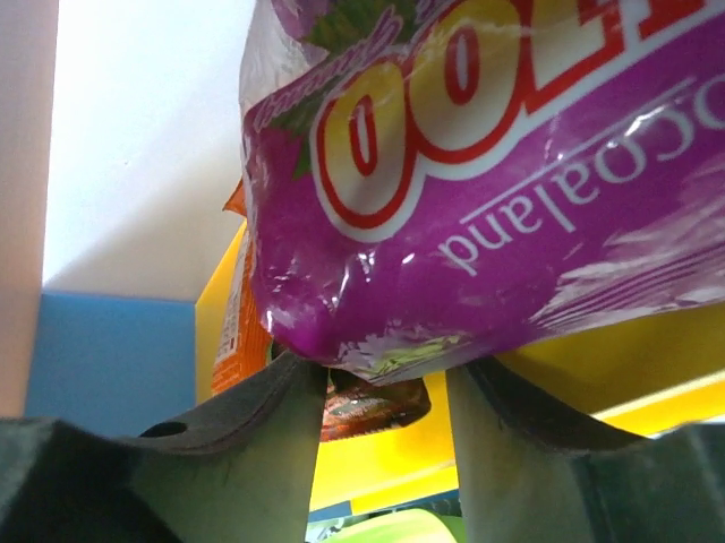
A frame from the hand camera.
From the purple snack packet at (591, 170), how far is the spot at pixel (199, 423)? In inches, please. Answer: 3 inches.
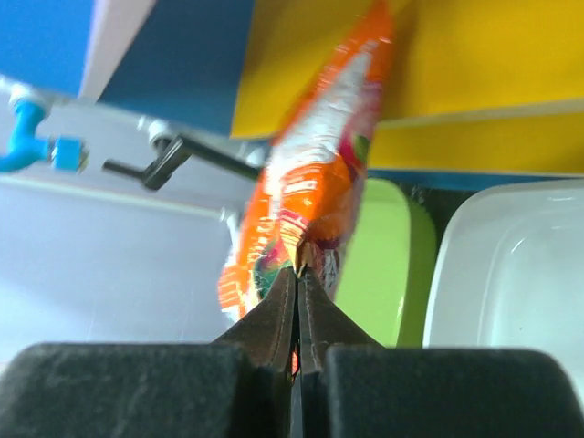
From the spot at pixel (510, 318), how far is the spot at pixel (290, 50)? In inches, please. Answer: 13 inches.
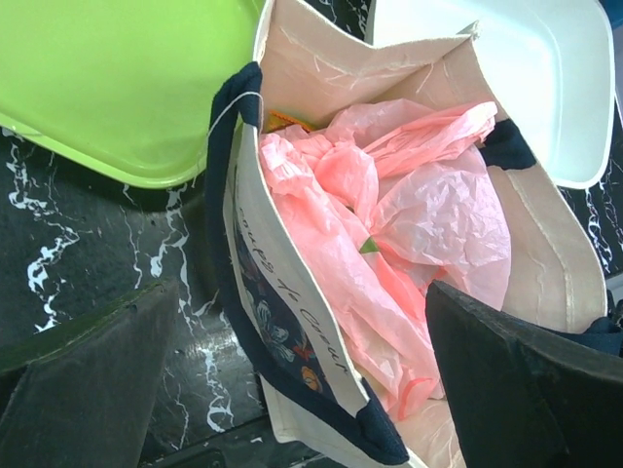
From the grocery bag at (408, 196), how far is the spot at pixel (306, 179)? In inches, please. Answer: 3 inches.
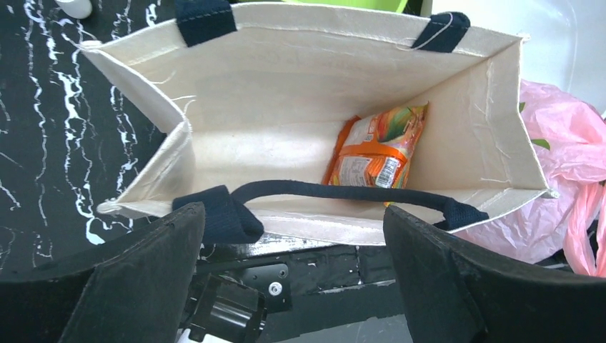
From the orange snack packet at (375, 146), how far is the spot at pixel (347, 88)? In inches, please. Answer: 3 inches.
